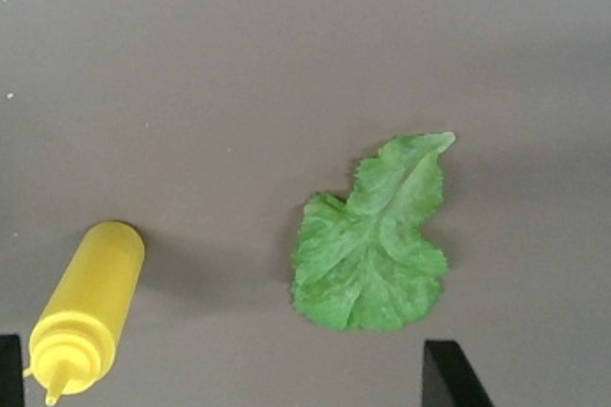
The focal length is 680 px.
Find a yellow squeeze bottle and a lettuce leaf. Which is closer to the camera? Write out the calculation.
Yellow squeeze bottle: at (76, 337), depth ≈ 35.6 cm
Lettuce leaf: at (368, 272), depth ≈ 50.0 cm
Comparison: 35.6 < 50.0
Closer to the camera: yellow squeeze bottle
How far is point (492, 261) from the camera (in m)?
0.506
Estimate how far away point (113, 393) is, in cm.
54.2
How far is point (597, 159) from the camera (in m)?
0.485
